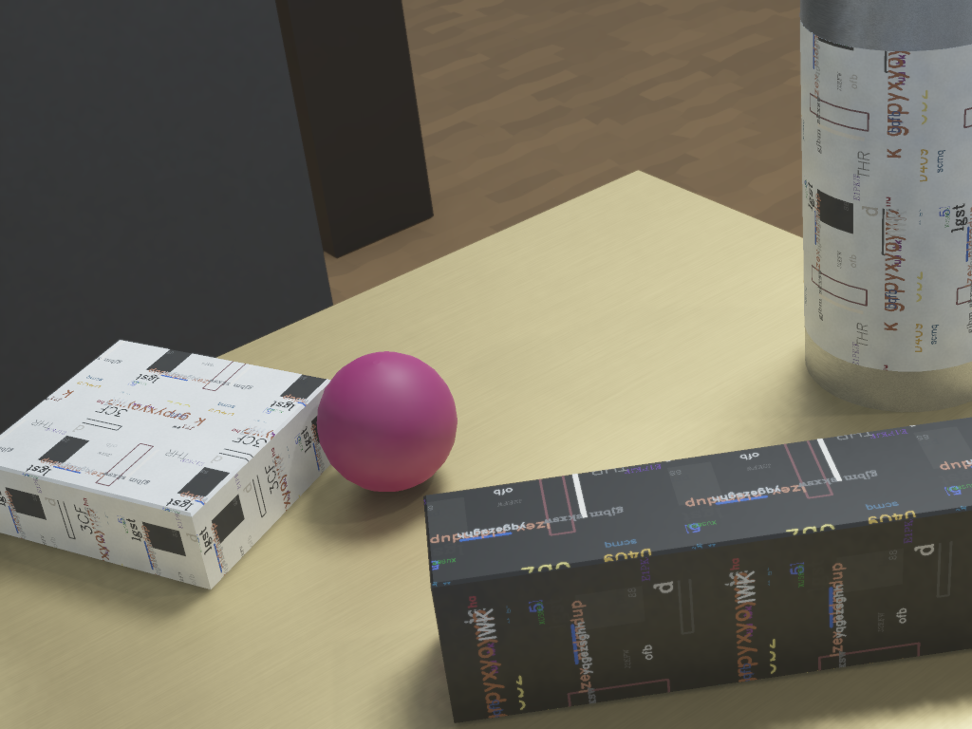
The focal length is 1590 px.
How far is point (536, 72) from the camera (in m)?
2.59
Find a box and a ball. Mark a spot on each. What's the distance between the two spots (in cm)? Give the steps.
Box: pixel (162, 460), depth ≈ 47.0 cm
Ball: pixel (386, 421), depth ≈ 46.4 cm
Difference across the image ≈ 6.8 cm
Depth difference = 47.0 − 46.4 = 0.6 cm
Total distance = √(difference across the image² + depth difference²) = √(6.8² + 0.6²) = 6.8 cm
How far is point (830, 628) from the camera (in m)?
0.40
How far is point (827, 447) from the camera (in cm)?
40.6
